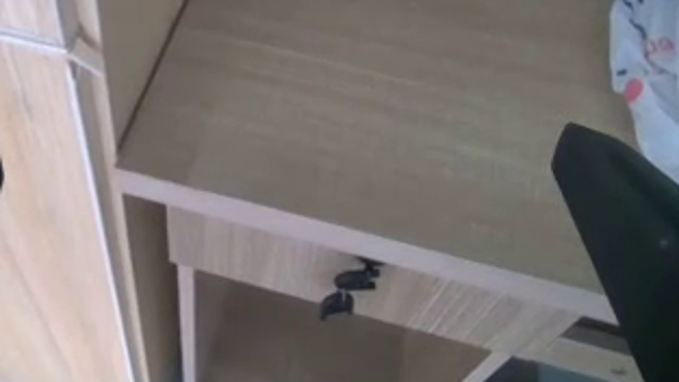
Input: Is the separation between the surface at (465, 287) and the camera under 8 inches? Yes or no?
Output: No.
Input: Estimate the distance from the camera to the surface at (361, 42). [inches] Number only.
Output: 20.6
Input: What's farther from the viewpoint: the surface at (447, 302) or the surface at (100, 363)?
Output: surface at (100, 363)
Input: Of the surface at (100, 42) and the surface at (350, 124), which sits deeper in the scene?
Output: surface at (350, 124)
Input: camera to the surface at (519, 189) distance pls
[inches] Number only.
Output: 18.9
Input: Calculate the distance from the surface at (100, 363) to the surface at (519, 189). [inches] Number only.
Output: 19.0
